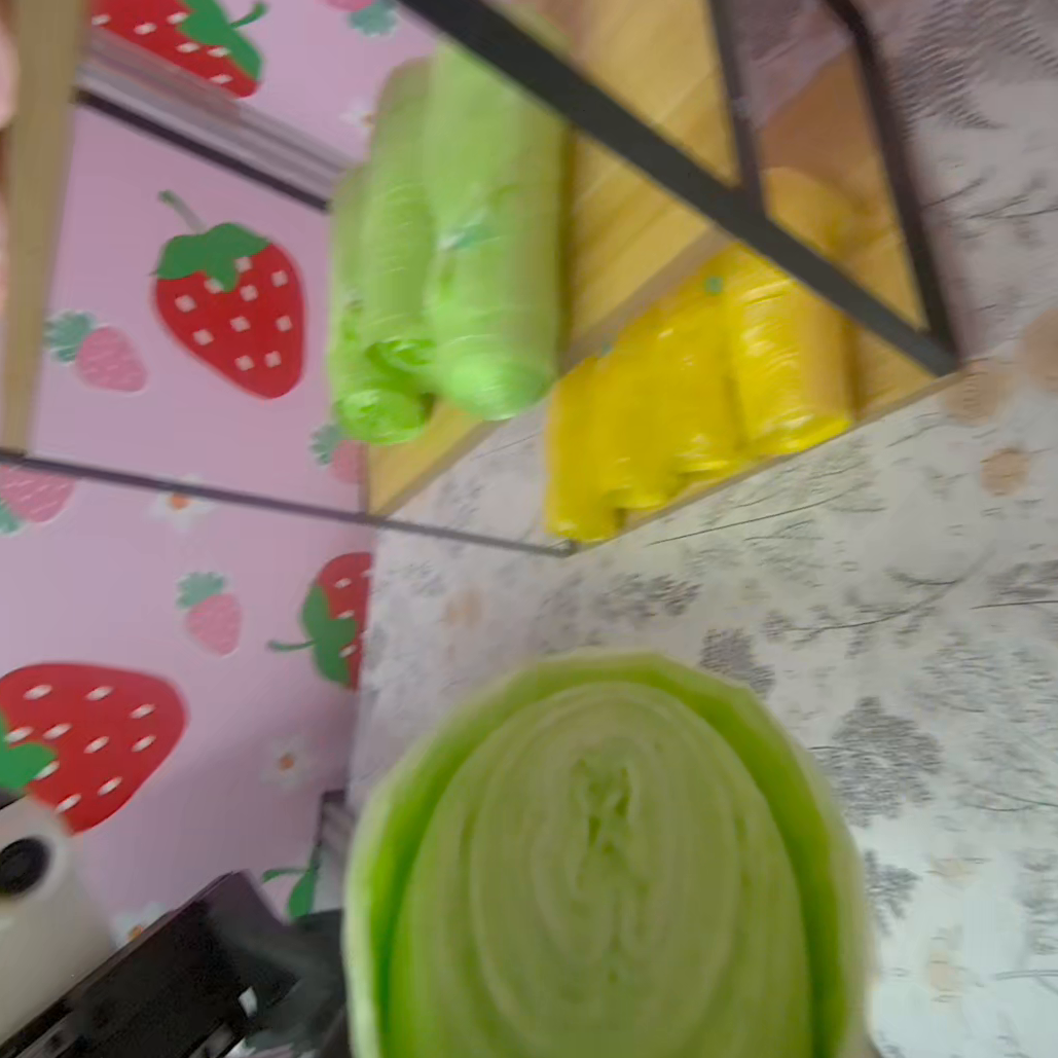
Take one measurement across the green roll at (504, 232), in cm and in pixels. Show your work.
Physical size ~ 4.6 cm
Endpoints: (436, 232), (559, 232)
Size in pixels = 559 - 436 = 123 px
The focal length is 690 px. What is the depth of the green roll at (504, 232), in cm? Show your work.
Depth = focal length * physical size / size in pixels = 690 * 4.6 / 123 = 25.8 cm
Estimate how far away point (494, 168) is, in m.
0.255
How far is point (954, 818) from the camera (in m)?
0.313
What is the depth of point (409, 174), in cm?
30.9
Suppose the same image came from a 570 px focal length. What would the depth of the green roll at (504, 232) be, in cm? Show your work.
Depth = focal length * physical size / size in pixels = 570 * 4.6 / 123 = 21.3 cm
